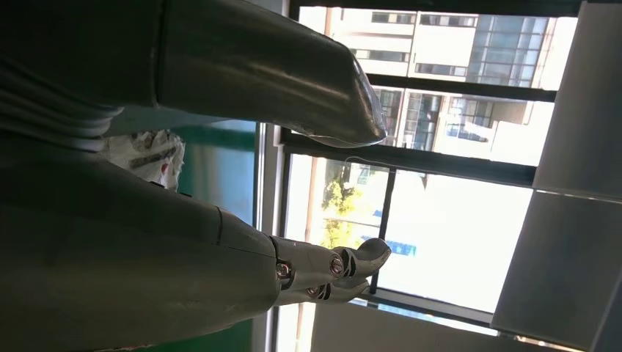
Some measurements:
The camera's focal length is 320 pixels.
Any idea how far pixel column 604, row 93 is from pixel column 381, row 83 (meters)? Tell me briefly.

They're about 1.12 m apart.

Any idea how far pixel column 380, row 75 is from pixel column 497, row 174 (meters)? Tell me briefly.

They're about 0.95 m apart.

Any idea how far pixel column 453, row 50 is from pixel column 495, row 112 (meters)? Tell me briefly.

They're about 0.45 m apart.

what's the gap in depth from pixel column 571, row 189 to pixel column 380, row 75
Give it in meters. Tell me briefly.

0.56 m farther.

distance from camera to pixel column 453, row 50 (meters)? Tell me briefly.

Depth: 1.90 m.

Depth reading at pixel column 381, row 83 (meters)? Tell me briefly.

2.09 m from the camera.

which is deeper pixel column 604, row 93 or pixel column 495, row 112
Tell me briefly.

Pixel column 495, row 112, I'd say.

What is the distance between the camera and pixel column 497, row 174 (meters)? Tell me briefly.

About 1.82 m from the camera.

